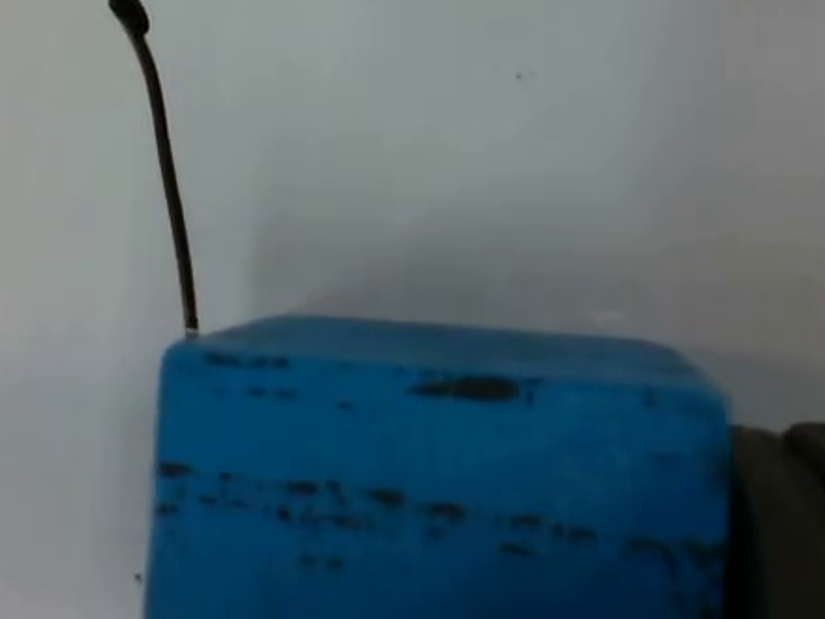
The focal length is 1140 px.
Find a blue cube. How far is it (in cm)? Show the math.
Position in the image: (359, 468)
Edge pixels: (156, 468), (728, 468)
Apparent size = 728 − 156 = 572 px
Actual size ≈ 5.2 cm
Depth = focal length × actual size ÷ apparent size = 1140 × 5.2 ÷ 572 = 10.4 cm
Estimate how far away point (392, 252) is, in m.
0.155
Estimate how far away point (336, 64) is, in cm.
15.8
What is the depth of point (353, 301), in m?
0.155
